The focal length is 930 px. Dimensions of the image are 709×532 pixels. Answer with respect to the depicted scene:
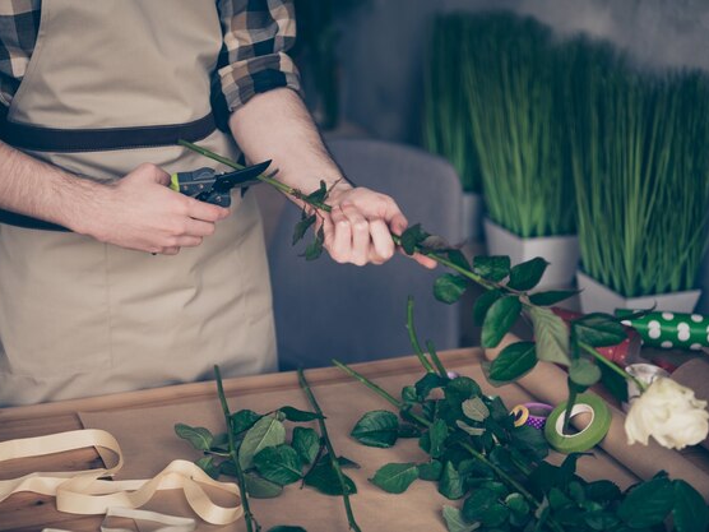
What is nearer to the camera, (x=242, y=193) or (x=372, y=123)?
(x=242, y=193)

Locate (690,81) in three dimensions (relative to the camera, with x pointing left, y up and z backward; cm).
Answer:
(-62, 34, -173)

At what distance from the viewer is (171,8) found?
134 centimetres

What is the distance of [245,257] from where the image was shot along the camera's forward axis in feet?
5.02

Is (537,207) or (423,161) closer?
(423,161)

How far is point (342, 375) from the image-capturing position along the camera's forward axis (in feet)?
4.26

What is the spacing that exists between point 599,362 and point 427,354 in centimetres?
60

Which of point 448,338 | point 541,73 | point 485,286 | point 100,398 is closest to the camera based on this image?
point 485,286

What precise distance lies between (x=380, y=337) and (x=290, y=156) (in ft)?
1.78

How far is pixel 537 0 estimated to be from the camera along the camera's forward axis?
244 centimetres

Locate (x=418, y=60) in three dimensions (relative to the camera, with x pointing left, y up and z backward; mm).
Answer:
(-226, 720, -3260)

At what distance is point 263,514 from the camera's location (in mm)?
973

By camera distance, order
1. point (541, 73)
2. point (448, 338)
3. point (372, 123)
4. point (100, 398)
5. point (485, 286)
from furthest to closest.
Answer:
point (372, 123) → point (541, 73) → point (448, 338) → point (100, 398) → point (485, 286)

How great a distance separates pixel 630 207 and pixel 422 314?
1.52ft

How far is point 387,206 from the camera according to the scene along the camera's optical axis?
3.84 ft

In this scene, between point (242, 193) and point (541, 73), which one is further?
point (541, 73)

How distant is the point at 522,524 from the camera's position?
913 millimetres

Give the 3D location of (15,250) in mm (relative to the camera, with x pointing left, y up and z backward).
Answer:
(504, 23, -1373)

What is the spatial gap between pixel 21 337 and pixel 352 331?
2.26 feet

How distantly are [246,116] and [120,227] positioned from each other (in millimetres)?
342

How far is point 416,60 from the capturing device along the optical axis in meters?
3.28

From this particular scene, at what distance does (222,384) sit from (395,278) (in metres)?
0.61

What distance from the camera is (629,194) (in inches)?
71.4
